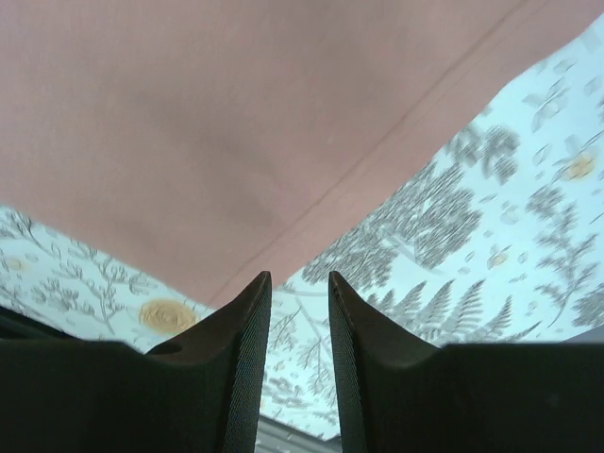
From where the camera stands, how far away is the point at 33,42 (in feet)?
0.471

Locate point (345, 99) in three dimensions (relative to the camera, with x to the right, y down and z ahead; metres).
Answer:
(0.019, -0.057, 0.161)

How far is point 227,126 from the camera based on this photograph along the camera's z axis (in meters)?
0.167

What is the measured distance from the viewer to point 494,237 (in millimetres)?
213

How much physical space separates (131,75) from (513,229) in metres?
0.210

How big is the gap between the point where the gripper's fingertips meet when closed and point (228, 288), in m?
0.099

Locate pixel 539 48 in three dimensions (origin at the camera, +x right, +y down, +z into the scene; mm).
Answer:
(96, -74, 149)

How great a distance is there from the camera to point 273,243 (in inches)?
8.35

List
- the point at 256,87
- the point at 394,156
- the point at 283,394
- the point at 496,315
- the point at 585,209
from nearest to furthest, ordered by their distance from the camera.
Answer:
the point at 256,87
the point at 394,156
the point at 585,209
the point at 496,315
the point at 283,394

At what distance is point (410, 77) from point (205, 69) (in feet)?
0.280

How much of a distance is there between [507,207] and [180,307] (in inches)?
8.17

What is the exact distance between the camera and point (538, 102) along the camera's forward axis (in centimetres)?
16.3

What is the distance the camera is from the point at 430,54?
0.149 m

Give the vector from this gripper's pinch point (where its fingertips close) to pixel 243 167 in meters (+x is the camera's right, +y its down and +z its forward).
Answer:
(-0.027, -0.050, 0.032)

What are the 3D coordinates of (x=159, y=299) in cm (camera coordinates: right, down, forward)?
(-9.3, 4.5, 24.1)

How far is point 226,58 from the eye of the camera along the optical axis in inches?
5.86

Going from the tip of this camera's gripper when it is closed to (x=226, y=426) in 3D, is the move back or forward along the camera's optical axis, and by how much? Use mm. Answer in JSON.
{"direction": "back", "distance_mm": 85}

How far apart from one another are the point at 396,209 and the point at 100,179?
0.501 ft

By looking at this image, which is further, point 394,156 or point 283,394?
point 283,394

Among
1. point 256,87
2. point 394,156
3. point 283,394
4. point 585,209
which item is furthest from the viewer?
point 283,394

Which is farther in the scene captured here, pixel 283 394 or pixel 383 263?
pixel 283 394

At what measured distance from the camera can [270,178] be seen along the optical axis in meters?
0.185

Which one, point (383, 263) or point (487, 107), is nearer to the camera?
point (487, 107)

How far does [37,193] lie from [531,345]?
0.221 m

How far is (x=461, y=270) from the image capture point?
0.754 feet

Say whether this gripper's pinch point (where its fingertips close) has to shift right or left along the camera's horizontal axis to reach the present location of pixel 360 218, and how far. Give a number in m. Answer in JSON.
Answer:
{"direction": "right", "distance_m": 0.033}

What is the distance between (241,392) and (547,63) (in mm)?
173
